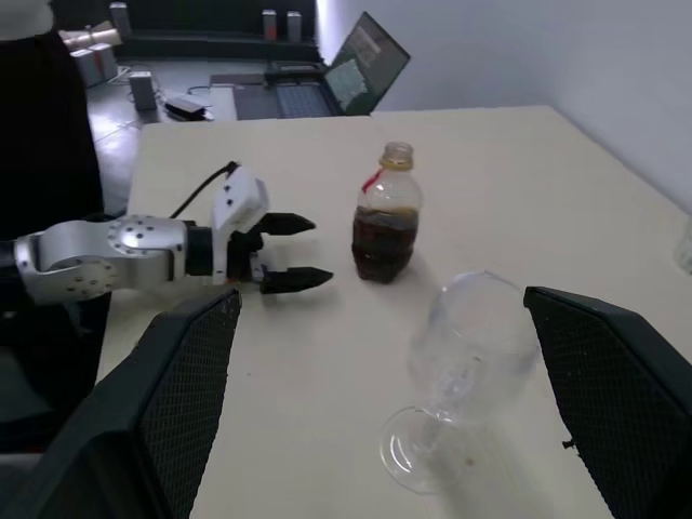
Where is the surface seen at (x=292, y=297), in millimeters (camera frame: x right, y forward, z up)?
(-50, 440, -39)

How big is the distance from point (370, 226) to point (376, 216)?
1.4cm

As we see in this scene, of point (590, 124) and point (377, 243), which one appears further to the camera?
point (590, 124)

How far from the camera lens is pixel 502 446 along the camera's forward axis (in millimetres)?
343

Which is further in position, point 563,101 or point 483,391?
point 563,101

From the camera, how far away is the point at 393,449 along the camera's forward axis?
336mm

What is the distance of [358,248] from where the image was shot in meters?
0.444

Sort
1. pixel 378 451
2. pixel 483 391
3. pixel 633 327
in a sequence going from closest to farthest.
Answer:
1. pixel 633 327
2. pixel 483 391
3. pixel 378 451

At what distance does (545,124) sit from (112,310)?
771mm

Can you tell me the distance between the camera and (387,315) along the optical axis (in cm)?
43.4

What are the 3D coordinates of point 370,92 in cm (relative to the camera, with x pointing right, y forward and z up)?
(6.7, 95.0, 37.7)

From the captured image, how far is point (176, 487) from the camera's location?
0.217 ft

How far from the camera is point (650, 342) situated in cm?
7.0

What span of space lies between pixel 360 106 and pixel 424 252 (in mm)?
578

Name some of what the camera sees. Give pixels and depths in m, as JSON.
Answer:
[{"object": "laptop", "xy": [362, 60], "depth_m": 1.004}]

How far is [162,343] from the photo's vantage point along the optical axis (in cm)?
7.0

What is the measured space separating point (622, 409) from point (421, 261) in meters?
0.426

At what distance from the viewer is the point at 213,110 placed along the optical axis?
39.56 inches
